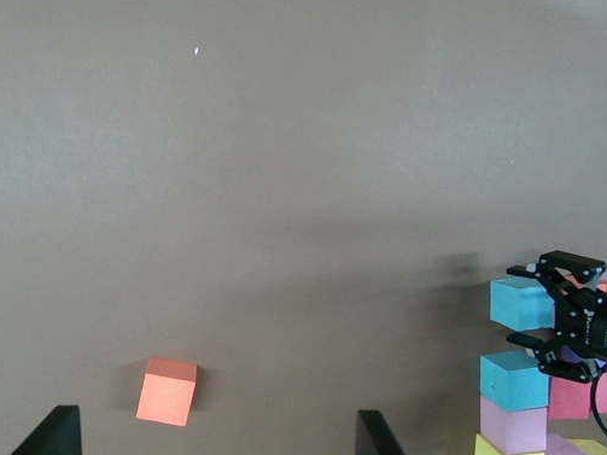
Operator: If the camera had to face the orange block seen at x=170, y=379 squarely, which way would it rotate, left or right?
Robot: Left
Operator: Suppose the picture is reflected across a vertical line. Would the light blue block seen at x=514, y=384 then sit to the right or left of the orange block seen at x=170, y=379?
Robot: Left
